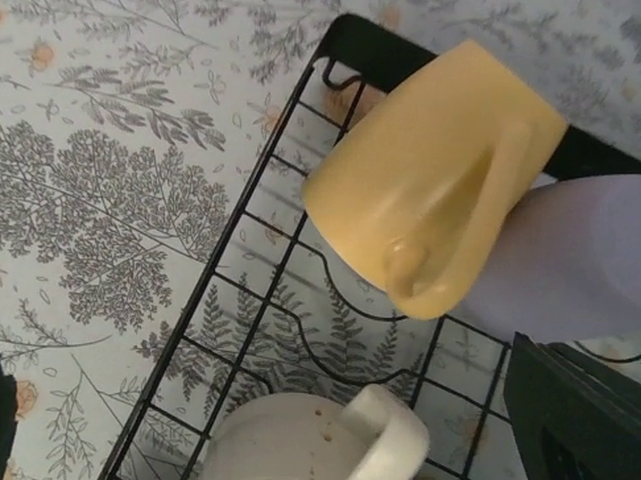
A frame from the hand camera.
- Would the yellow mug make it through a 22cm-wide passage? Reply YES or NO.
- YES
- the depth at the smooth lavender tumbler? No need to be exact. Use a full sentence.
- The z-distance from the camera to the smooth lavender tumbler is 21cm.
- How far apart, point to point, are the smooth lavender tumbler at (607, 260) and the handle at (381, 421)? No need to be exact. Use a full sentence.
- The vector from the smooth lavender tumbler at (607, 260) to the handle at (381, 421) has a length of 10cm.
